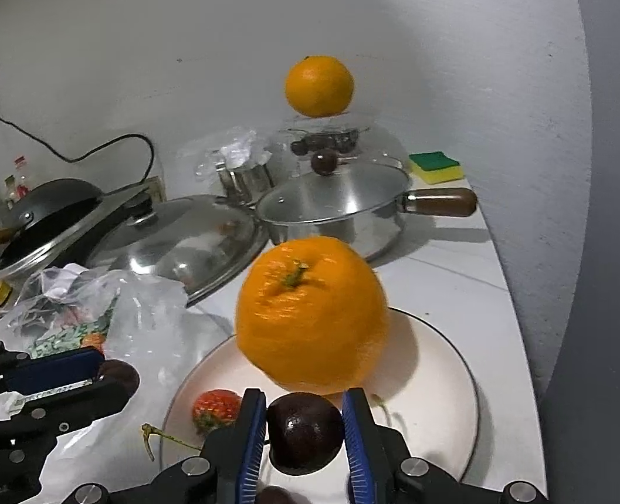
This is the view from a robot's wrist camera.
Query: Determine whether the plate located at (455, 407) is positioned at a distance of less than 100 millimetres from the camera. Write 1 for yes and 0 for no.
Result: 0
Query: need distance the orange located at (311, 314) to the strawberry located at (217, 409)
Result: Approx. 84 millimetres.
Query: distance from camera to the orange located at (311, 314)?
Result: Approx. 173 millimetres.
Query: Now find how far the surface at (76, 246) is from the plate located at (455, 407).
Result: Approx. 566 millimetres.
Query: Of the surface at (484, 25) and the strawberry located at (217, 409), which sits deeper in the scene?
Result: The surface at (484, 25).
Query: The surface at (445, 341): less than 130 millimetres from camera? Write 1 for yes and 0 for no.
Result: 0
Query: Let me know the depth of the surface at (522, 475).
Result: Approx. 144 millimetres.
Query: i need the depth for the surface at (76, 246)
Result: Approx. 495 millimetres.
